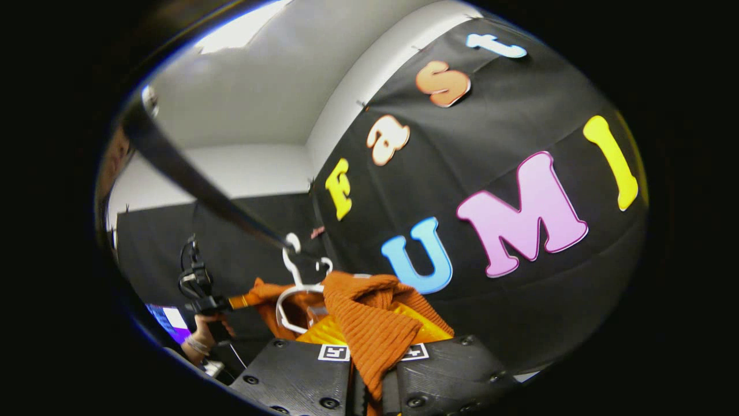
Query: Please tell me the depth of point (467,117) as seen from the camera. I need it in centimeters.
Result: The z-distance from the camera to point (467,117) is 46.7 centimeters.
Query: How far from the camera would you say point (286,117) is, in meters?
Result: Measured from the camera, point (286,117) is 1.871 meters away.
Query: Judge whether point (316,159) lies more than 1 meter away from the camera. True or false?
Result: true
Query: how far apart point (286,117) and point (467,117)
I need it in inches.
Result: Straight-line distance, point (286,117) to point (467,117): 85.7 inches.
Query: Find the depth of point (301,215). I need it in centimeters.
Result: The z-distance from the camera to point (301,215) is 125.7 centimeters.
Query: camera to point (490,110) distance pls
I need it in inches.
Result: The depth of point (490,110) is 15.7 inches.
